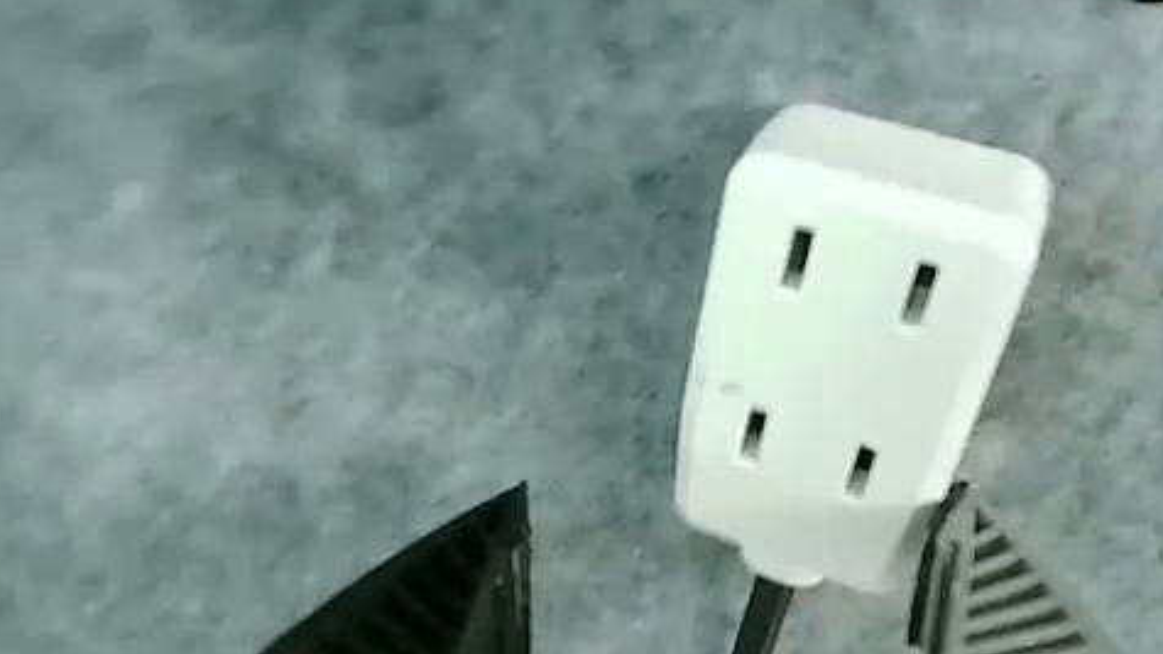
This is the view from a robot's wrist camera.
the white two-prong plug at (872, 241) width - 30 millimeters
